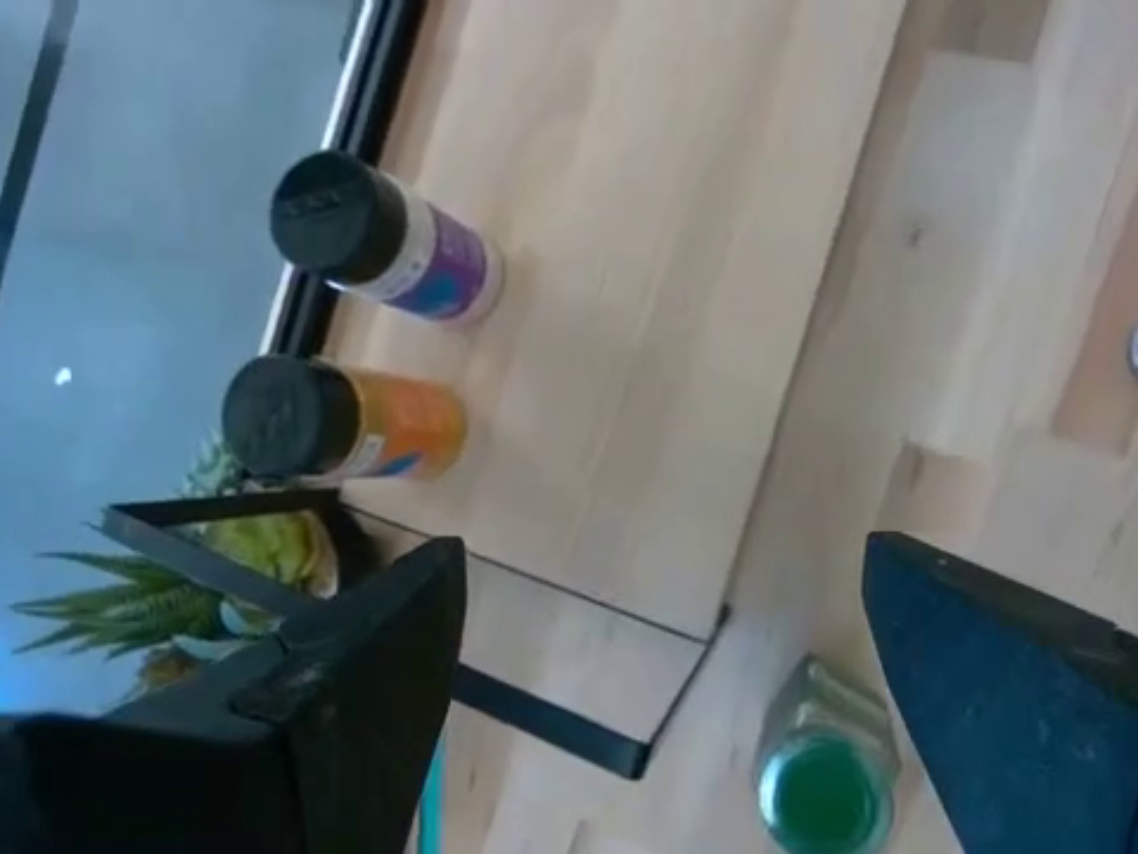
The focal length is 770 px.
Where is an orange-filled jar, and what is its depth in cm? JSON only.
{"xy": [323, 418], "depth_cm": 26.8}
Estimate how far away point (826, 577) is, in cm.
36.1
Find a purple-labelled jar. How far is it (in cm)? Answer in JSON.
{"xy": [359, 233], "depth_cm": 26.4}
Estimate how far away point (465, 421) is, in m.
0.369
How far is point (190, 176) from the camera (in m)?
1.464
